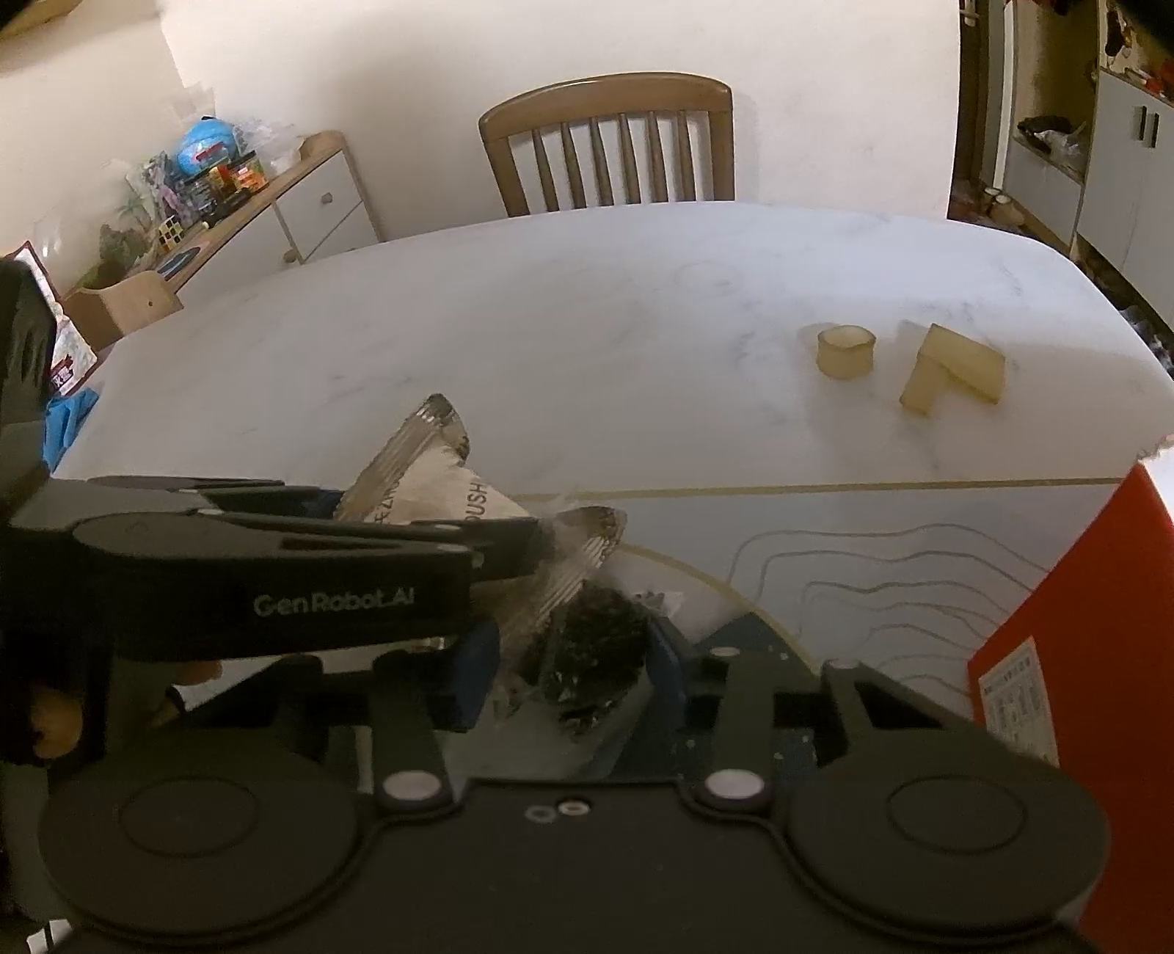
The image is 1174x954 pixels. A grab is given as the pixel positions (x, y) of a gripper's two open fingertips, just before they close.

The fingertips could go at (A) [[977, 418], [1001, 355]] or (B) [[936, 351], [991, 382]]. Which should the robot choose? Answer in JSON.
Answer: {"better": "A", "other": "too_narrow"}

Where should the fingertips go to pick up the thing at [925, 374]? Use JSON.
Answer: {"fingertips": [[899, 332], [1024, 414]]}

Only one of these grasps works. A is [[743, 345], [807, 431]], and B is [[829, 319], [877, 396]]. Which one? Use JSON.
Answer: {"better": "B", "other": "misses"}

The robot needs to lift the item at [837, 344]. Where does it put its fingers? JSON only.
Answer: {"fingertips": [[791, 363], [892, 347]]}

